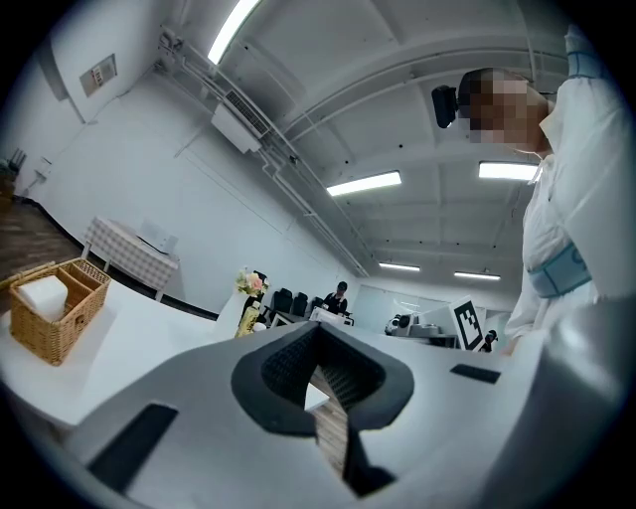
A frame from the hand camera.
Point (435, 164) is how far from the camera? About 1.85m.
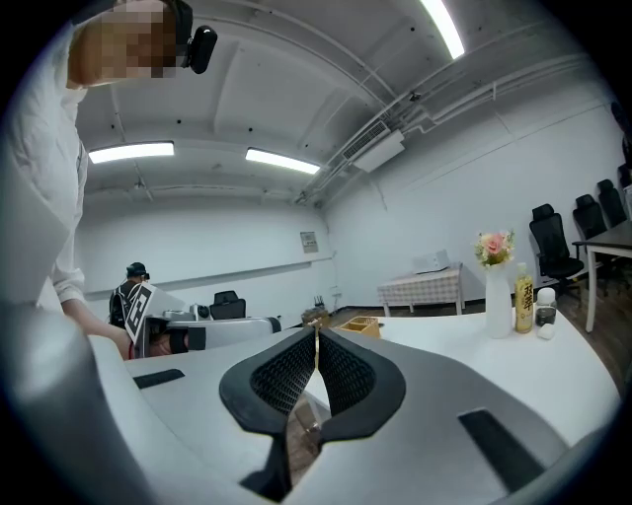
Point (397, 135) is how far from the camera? About 1.77m.
